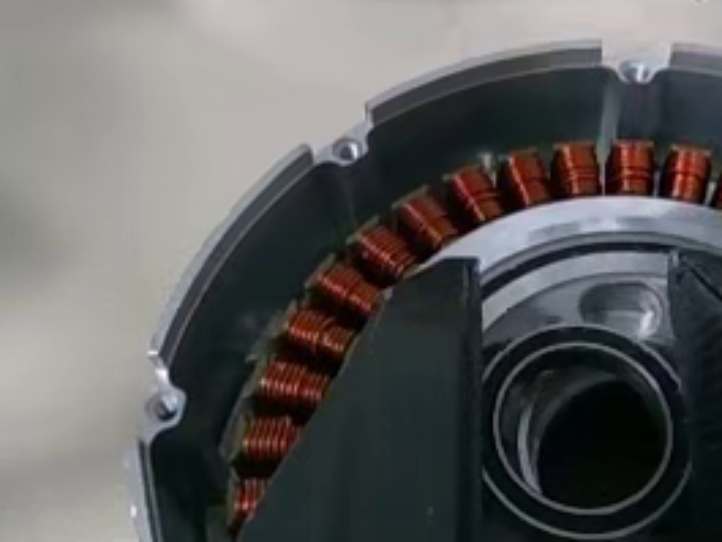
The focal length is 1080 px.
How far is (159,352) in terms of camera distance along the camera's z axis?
103mm

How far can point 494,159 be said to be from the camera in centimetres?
12.0

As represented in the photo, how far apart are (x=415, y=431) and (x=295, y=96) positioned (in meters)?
0.096

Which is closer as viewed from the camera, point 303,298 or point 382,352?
point 382,352

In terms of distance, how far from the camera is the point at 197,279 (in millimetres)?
106

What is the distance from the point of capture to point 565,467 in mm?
98

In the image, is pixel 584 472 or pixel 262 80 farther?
pixel 262 80

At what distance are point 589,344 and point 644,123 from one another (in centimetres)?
3.2

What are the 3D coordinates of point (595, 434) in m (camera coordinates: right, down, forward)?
(0.022, 0.015, 0.100)

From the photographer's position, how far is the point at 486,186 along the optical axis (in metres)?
0.116

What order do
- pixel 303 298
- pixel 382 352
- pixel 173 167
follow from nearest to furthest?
1. pixel 382 352
2. pixel 303 298
3. pixel 173 167

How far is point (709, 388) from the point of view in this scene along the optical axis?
8.3 centimetres

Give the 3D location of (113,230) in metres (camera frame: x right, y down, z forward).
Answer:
(-0.033, -0.006, 0.149)

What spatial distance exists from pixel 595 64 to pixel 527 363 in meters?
0.036

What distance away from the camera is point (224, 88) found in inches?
6.33

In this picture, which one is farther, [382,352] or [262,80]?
[262,80]

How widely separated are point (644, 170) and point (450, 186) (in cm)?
2.1

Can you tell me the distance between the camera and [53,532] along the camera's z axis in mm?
127

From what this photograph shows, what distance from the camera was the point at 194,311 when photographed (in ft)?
0.346

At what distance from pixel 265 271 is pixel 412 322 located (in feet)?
0.106

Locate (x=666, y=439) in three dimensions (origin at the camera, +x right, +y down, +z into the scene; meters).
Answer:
(0.027, 0.015, 0.095)

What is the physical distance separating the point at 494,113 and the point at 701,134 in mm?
24

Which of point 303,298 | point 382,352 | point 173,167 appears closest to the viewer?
point 382,352
